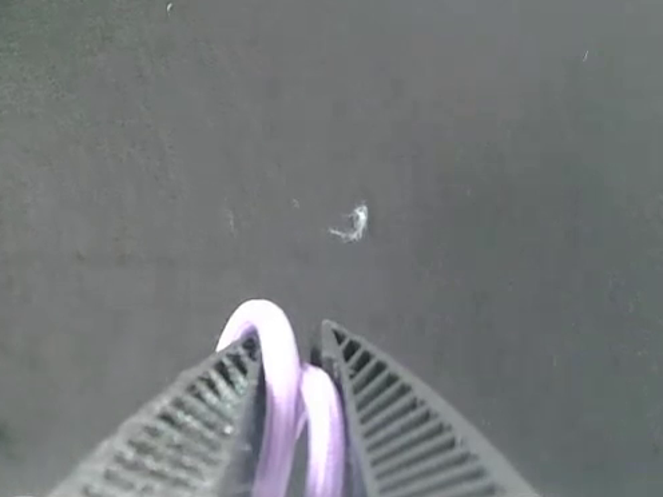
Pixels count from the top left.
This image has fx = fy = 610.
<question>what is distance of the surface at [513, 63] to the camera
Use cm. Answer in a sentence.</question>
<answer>The distance from the camera to the surface at [513, 63] is 27.9 cm.</answer>
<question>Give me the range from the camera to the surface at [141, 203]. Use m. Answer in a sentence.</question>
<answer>In this image, the depth of the surface at [141, 203] is roughly 0.266 m.</answer>
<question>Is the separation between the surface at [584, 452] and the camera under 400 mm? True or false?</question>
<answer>True.</answer>
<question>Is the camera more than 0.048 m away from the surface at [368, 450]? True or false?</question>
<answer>True.</answer>
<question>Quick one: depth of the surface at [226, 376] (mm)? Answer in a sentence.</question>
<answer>The surface at [226, 376] sits 113 mm from the camera.</answer>
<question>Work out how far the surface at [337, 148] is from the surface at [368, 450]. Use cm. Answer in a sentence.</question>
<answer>The 3D distance between the surface at [337, 148] and the surface at [368, 450] comes to 19.3 cm.</answer>
